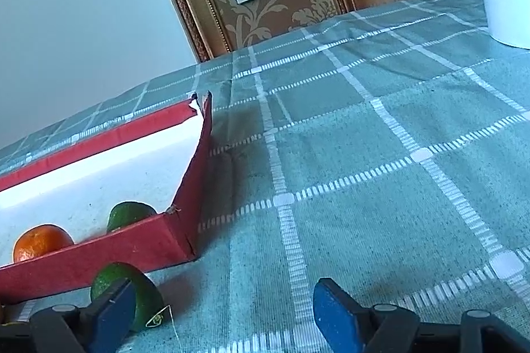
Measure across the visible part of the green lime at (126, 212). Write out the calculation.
Physical span ~ 2.6 cm
Edge pixels: (108, 220), (147, 205)
Apparent span = sqrt((147 - 108)**2 + (220 - 205)**2) = 42 px
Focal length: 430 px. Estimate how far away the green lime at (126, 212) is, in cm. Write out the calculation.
Depth = focal length * physical span / apparent span = 430 * 2.6 / 42 = 26.6 cm
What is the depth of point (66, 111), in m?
0.951
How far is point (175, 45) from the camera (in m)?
0.936
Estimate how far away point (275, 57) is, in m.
0.553
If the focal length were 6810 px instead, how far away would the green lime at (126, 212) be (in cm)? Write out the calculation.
Depth = focal length * physical span / apparent span = 6810 * 2.6 / 42 = 421.6 cm
